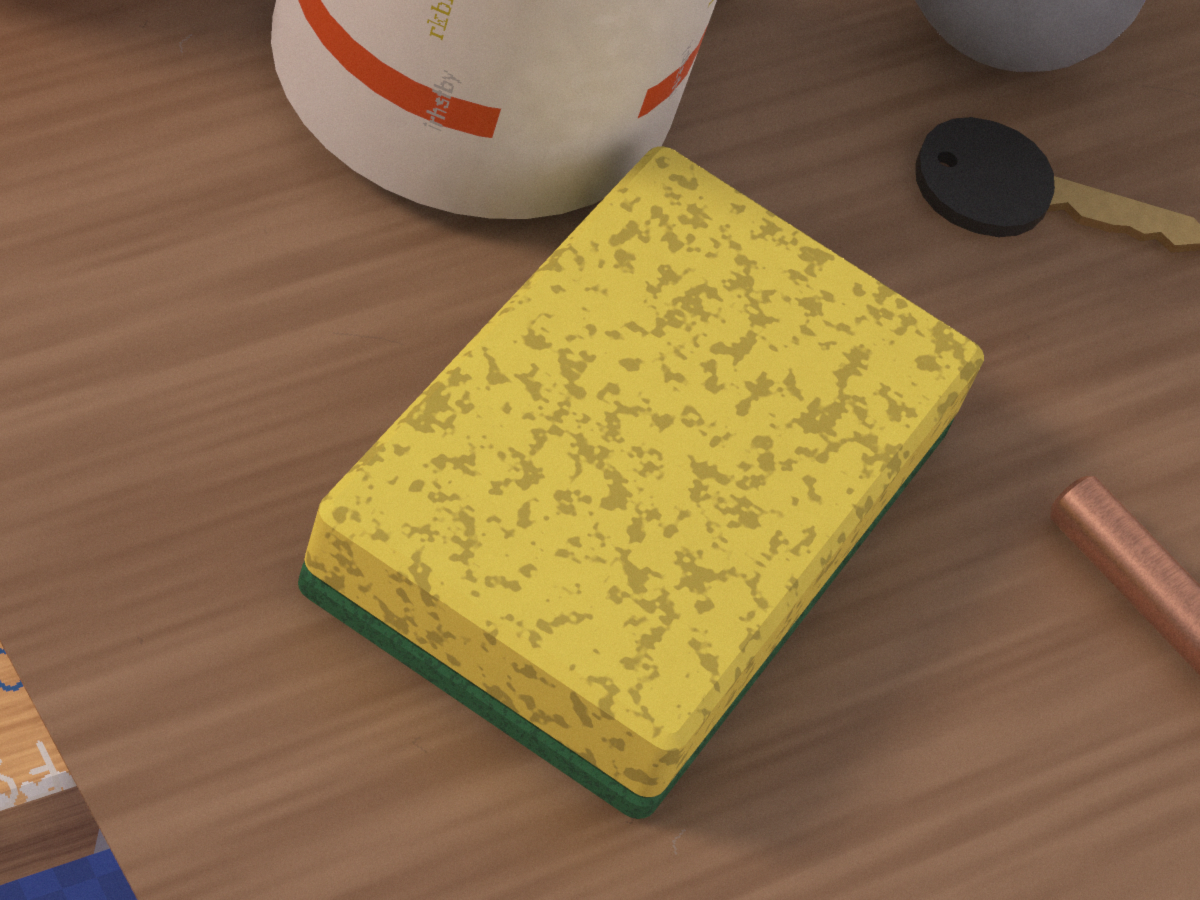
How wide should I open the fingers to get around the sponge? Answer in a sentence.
A gripper closing on the sponge needs an opening of about 2.9 inches.
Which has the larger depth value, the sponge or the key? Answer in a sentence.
Between the sponge and the key, the one lying at greater depth is the key.
